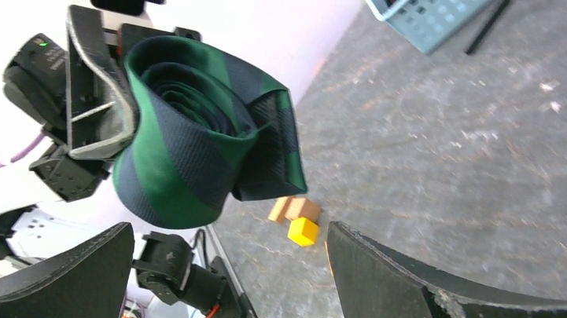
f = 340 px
Q1. Say whether the dark green-and-navy plaid fabric necktie is within 4 cm of the line the gripper points along.
A1. yes

Q2. hey, quick one: if someone slid the blue basket located at 425,20 over to the dark green-and-navy plaid fabric necktie, would it be getting closer to the camera or farther from it?
A2. closer

Q3. Would the fingertips end up beyond the yellow block located at 303,231 if the gripper moved forward exactly 30 cm?
A3. yes

Q4. Is moving the gripper left a move away from the blue basket located at 425,20?
A4. yes

Q5. To put the yellow block located at 303,231 at the blue basket located at 425,20, which way in the frame must it move? Answer with up or down.
A5. up

